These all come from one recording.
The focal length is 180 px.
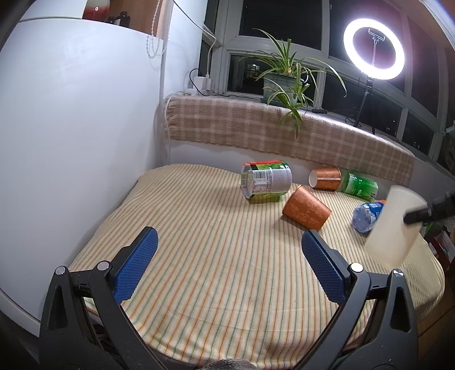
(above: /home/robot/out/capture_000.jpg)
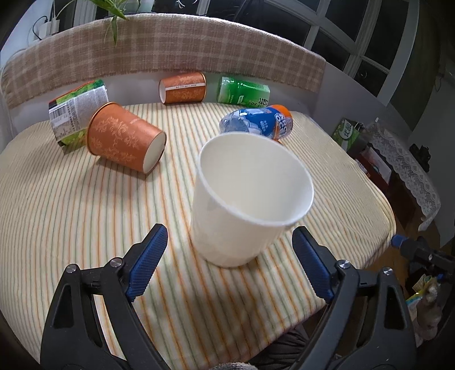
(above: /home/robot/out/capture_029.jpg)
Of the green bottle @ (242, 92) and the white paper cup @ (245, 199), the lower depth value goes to the white paper cup.
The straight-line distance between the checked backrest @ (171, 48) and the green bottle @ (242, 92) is 0.182 m.
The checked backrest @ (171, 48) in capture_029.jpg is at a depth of 0.264 m.
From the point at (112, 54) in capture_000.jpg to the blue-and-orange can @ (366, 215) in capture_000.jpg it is 0.631 m.
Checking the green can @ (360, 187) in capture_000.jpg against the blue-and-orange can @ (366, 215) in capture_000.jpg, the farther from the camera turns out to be the green can.
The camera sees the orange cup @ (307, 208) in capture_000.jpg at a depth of 0.292 m.
